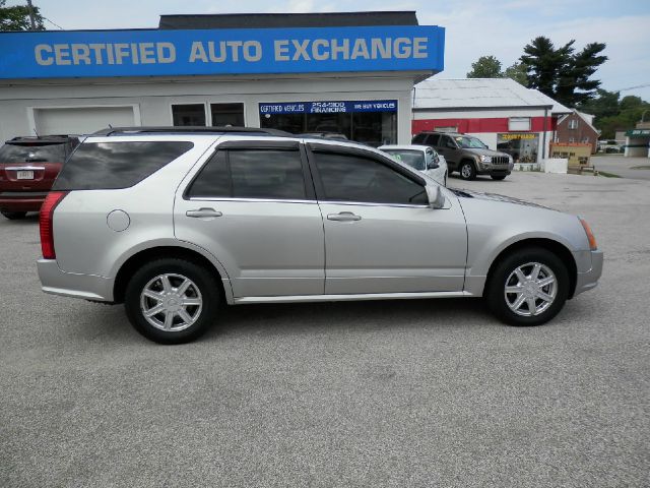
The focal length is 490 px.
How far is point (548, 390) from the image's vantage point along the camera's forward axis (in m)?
3.37

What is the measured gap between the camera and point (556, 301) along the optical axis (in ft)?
14.9

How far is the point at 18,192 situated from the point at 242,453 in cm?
927

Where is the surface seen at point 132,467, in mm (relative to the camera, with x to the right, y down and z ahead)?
(-1034, 1197, 2656)

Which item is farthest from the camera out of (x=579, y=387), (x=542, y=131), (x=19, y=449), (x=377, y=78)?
(x=542, y=131)

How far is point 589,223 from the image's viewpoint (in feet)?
33.9

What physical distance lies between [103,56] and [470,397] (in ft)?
50.8

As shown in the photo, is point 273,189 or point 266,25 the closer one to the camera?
point 273,189

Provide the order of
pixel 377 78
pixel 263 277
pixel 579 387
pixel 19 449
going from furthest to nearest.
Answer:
pixel 377 78
pixel 263 277
pixel 579 387
pixel 19 449

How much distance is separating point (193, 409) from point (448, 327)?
244cm

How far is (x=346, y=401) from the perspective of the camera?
3.29 m

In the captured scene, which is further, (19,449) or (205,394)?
(205,394)

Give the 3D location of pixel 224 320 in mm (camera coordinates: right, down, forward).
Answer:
(-991, 759, 4898)

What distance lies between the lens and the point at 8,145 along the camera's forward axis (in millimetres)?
10031

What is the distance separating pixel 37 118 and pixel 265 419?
16518 mm

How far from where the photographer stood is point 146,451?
9.14 feet

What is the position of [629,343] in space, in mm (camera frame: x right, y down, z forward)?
(2549, 830, 4145)

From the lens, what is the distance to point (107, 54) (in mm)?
14969

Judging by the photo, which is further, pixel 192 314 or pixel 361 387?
pixel 192 314

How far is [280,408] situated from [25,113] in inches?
650

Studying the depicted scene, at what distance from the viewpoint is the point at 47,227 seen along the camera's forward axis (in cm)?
407

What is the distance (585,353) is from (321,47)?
43.4ft

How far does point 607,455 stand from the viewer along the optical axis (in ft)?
8.75
